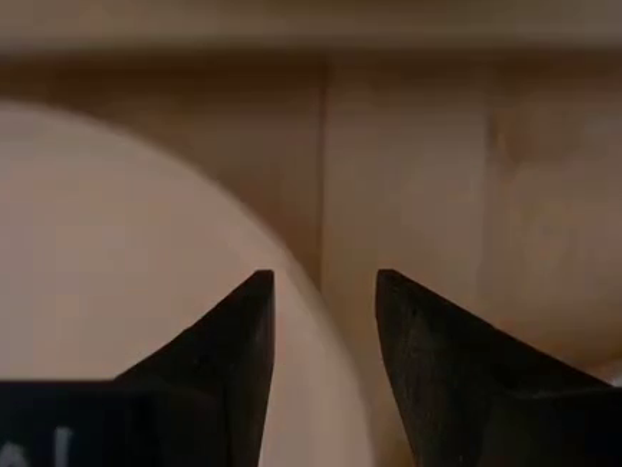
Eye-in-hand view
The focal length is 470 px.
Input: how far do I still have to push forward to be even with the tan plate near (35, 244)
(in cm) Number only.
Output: 1.5
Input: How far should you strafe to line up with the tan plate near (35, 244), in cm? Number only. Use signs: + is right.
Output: -7.7
